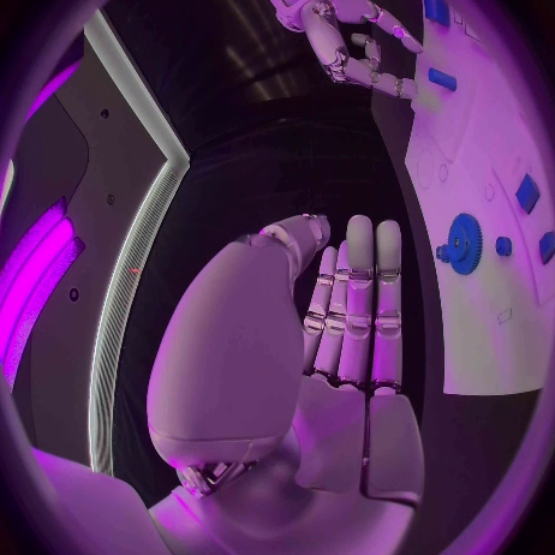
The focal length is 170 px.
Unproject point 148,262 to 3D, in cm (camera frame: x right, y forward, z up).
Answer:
(-110.8, 113.4, 10.5)

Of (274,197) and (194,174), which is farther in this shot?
(194,174)

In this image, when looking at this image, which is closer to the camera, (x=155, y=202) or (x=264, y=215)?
(x=264, y=215)

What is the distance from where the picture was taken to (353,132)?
0.748 meters

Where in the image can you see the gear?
(465, 243)

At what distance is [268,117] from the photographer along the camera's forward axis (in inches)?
41.92

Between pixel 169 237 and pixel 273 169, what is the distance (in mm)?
906

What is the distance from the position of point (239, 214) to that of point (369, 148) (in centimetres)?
78.8

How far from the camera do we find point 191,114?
45.99 inches

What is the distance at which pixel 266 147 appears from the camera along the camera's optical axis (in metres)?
1.006

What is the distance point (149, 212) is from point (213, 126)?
34.82 inches

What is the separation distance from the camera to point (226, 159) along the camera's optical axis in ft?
3.836

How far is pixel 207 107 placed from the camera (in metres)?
1.102

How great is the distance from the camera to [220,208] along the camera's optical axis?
3.248ft

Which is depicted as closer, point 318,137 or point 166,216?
point 318,137

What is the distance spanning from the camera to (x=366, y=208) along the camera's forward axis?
2.014 ft

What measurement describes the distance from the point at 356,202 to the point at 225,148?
1.212 meters

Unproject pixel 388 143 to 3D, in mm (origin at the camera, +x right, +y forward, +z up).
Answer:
(332, 355, 323)
